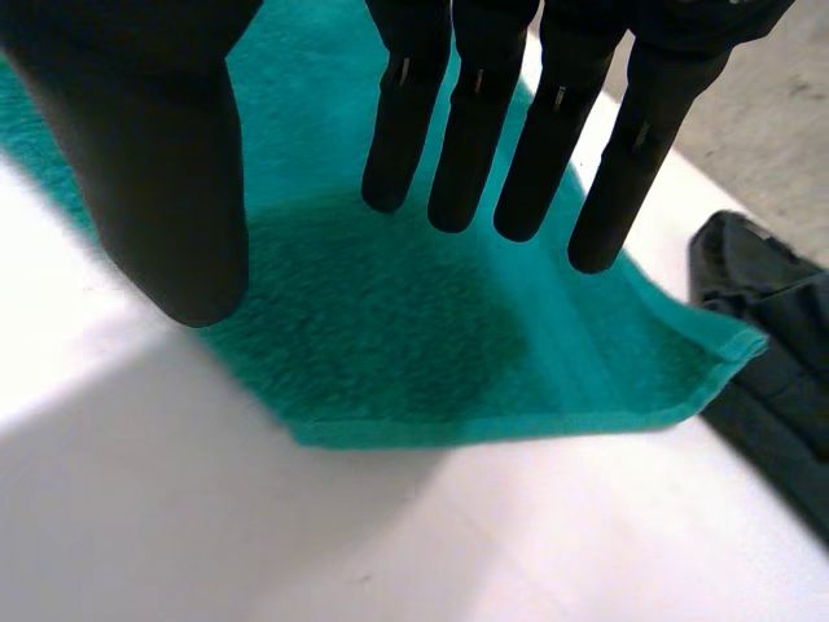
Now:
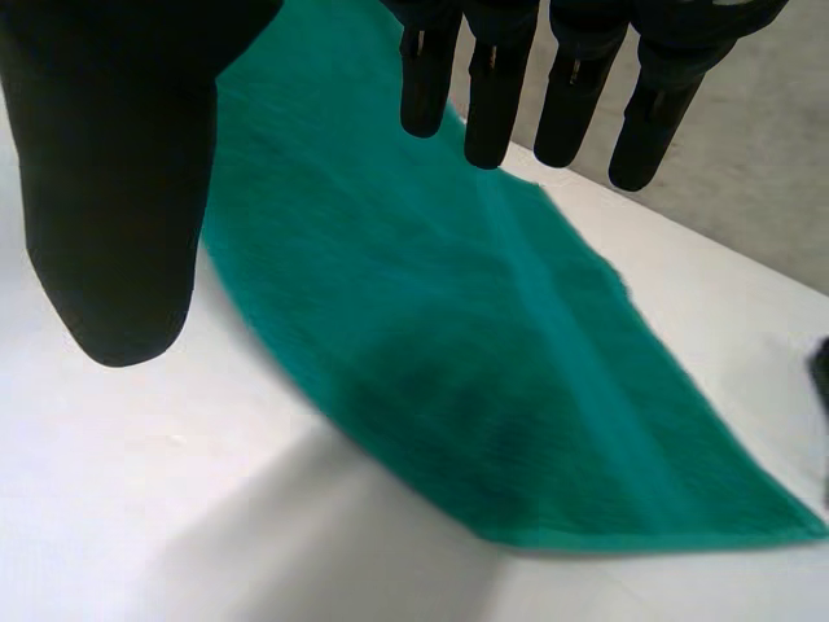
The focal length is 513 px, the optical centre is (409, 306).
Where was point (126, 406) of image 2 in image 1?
out of view
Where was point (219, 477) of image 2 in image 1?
out of view
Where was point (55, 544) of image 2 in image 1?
out of view
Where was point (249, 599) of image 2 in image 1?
out of view
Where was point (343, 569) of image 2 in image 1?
out of view
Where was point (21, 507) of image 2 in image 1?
out of view
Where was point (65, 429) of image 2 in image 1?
out of view
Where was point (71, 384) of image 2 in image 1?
out of view
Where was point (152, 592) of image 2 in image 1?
out of view
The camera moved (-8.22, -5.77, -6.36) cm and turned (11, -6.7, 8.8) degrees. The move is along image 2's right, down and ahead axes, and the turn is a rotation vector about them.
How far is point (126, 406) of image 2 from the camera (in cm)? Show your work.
Same point in image 1: out of view, so can't triangulate
Estimated depth ≈ 19.8 cm
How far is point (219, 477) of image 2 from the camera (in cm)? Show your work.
Same point in image 1: out of view, so can't triangulate
Estimated depth ≈ 18.9 cm
